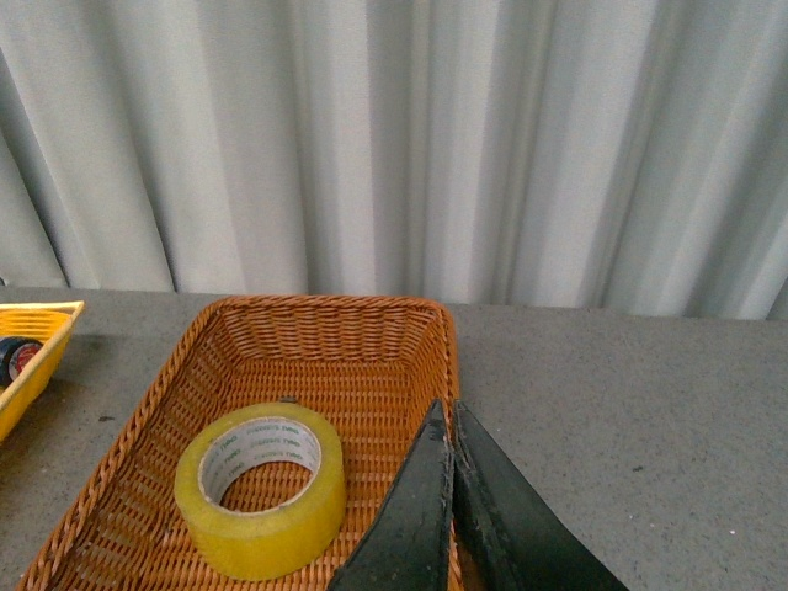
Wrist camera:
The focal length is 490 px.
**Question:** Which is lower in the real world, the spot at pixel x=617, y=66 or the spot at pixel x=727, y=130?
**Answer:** the spot at pixel x=727, y=130

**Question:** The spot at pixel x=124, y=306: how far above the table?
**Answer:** roughly 0.0 cm

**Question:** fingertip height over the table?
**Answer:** roughly 26.0 cm

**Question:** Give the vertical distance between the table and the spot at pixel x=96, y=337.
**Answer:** roughly 0.0 cm

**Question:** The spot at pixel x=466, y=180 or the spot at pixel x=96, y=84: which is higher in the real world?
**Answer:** the spot at pixel x=96, y=84

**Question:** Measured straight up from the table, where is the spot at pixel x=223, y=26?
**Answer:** roughly 30.9 cm

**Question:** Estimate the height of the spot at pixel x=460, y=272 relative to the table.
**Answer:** roughly 4.1 cm

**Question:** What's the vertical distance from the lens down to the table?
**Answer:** roughly 33.2 cm

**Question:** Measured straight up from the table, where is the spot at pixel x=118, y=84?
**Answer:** roughly 25.5 cm

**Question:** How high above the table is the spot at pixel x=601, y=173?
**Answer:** roughly 17.3 cm

